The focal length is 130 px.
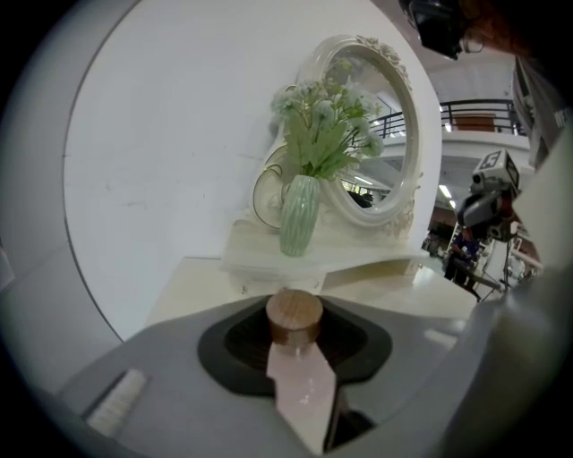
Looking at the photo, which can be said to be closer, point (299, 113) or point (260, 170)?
point (299, 113)

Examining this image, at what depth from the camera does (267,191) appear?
268mm

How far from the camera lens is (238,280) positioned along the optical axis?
18.2cm

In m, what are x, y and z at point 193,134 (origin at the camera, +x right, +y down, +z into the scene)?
(-0.196, -0.196, 0.215)

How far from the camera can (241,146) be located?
0.259 meters

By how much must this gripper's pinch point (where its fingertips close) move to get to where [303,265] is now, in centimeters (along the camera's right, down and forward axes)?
(1.7, 0.3, 8.8)

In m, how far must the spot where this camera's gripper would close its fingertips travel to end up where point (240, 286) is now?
0.118

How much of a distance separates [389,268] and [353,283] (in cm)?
24.5

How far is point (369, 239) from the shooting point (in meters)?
0.415

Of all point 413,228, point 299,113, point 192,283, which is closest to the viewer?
point 299,113

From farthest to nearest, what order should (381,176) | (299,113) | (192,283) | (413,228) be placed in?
(413,228) → (381,176) → (192,283) → (299,113)

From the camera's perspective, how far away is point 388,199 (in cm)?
41.7

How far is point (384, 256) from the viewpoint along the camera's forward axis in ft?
0.957

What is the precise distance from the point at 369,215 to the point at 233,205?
0.380 meters

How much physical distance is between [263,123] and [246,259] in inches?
11.31

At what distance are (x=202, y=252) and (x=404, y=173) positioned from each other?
76.7 cm

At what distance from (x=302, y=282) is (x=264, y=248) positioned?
0.086m

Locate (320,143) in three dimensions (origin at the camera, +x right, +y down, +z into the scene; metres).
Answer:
(0.048, -0.120, 0.171)

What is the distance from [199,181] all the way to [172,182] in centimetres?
6.2

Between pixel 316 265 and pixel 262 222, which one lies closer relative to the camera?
pixel 316 265

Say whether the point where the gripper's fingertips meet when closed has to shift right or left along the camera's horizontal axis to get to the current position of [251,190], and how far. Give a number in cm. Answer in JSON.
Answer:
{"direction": "left", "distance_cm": 8.1}

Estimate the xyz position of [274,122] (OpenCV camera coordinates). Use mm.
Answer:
(-29, -239, 261)

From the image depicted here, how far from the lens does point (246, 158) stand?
10.67 inches

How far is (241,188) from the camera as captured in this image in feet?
0.934

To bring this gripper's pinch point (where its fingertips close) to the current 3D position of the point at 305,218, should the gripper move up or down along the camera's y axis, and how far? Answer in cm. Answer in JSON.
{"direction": "up", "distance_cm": 6.7}

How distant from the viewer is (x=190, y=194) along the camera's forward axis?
0.831 feet

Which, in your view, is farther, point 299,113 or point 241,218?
point 241,218
